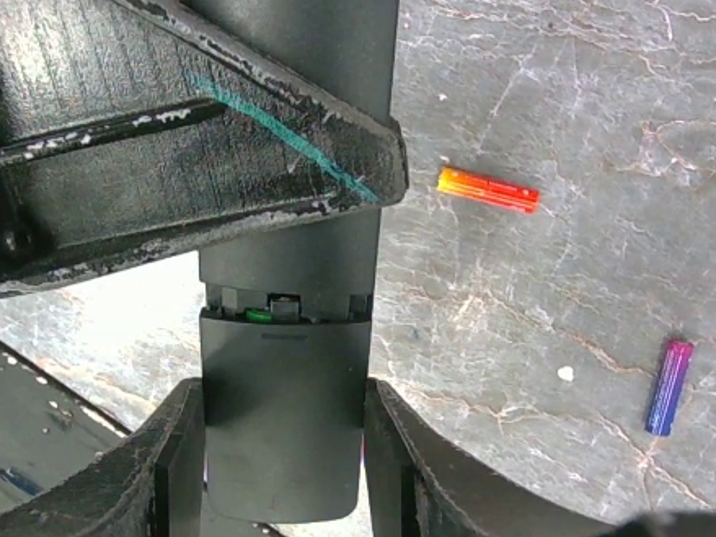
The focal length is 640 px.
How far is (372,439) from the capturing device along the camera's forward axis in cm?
12.2

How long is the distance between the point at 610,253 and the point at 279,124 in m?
0.217

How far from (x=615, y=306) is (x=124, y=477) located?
10.06 inches

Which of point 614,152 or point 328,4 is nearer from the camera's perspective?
point 328,4

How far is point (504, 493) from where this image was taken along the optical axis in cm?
8.3

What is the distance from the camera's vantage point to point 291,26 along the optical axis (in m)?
0.113

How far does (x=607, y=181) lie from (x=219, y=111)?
0.716 ft

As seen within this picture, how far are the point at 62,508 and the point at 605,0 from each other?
11.12 inches

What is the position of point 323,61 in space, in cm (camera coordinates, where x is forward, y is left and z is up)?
(11.6, 0.6, 3.7)

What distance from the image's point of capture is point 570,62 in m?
0.282

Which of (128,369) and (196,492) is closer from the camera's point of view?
(196,492)

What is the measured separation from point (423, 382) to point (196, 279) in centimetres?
11.9

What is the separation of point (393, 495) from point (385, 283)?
203 mm

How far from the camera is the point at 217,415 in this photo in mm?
141

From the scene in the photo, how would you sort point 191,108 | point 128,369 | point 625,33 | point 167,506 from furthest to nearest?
point 128,369, point 625,33, point 191,108, point 167,506

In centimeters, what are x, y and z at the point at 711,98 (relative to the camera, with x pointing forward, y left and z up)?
(28.2, -14.4, 6.9)

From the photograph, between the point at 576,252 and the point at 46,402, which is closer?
the point at 576,252

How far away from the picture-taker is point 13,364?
0.311 m

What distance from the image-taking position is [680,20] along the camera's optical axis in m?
0.278

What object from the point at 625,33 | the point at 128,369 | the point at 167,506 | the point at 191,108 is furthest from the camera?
the point at 128,369

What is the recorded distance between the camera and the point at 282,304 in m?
0.133

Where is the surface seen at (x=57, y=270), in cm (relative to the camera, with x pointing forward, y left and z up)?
(11.1, 5.5, 0.0)

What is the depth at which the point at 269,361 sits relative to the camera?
0.135 metres
